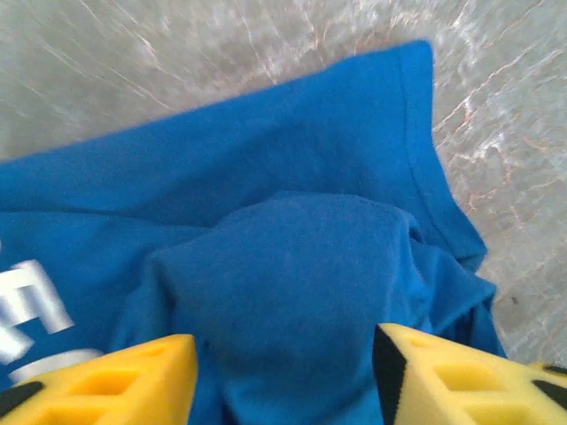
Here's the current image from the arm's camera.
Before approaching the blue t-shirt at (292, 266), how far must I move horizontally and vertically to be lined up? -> 0.3 cm to the right, 0.8 cm up.
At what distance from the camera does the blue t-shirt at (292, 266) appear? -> About 11.1 cm.
